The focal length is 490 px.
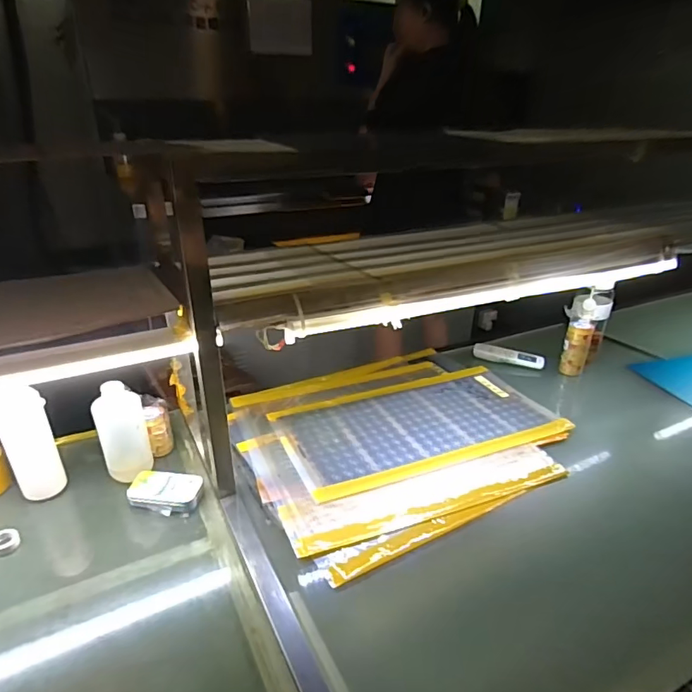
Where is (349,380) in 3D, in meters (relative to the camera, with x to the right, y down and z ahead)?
(0.007, 0.080, 1.107)

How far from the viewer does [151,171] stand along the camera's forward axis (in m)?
0.581

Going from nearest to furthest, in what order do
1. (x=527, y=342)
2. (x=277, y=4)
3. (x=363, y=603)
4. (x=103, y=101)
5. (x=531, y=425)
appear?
(x=363, y=603) → (x=531, y=425) → (x=527, y=342) → (x=103, y=101) → (x=277, y=4)

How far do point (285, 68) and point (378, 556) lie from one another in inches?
83.18

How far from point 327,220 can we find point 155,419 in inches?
51.13

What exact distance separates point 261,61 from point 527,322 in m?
1.623

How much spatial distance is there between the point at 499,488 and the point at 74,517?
0.700 metres

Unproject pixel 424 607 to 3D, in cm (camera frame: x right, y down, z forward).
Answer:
(9.6, 32.1, 59.1)

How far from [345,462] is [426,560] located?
0.778 feet

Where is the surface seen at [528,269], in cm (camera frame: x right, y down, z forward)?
(31.2, -13.0, 87.2)

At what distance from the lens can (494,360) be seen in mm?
1208

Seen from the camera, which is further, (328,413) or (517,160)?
(328,413)

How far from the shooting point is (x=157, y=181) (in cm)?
58.2

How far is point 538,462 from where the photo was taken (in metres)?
0.866

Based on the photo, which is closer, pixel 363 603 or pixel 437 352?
pixel 363 603

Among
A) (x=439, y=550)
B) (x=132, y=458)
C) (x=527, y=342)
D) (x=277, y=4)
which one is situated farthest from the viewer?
(x=277, y=4)

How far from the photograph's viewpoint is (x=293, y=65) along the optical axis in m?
2.156

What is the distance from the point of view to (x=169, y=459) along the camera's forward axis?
0.830 m

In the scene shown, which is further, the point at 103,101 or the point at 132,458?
the point at 103,101

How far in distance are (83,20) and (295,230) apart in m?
1.005

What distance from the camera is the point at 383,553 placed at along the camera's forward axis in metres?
0.669

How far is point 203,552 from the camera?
659 mm

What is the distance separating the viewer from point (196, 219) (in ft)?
1.908
